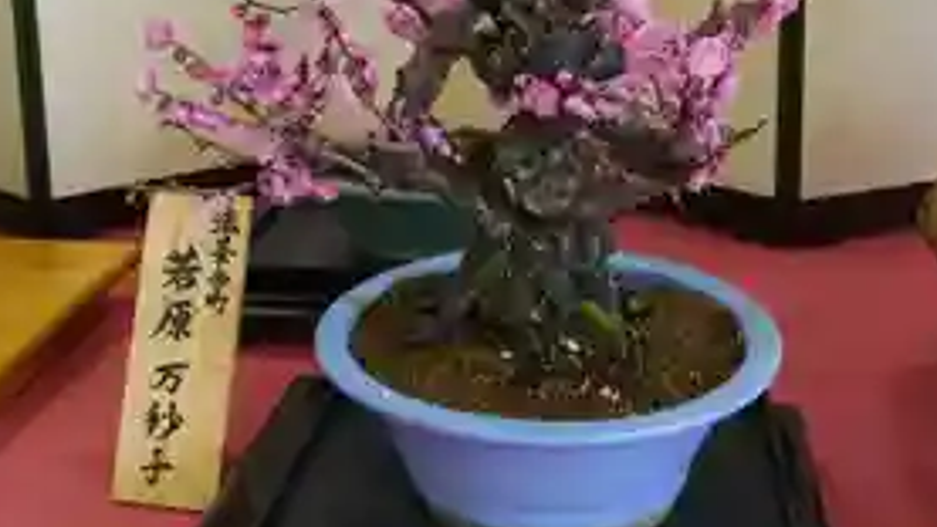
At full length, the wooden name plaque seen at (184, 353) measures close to 0.8 feet.
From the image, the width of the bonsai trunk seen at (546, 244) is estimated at 0.3 feet.
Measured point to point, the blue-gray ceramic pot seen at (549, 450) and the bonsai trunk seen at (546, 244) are 0.5 feet apart.
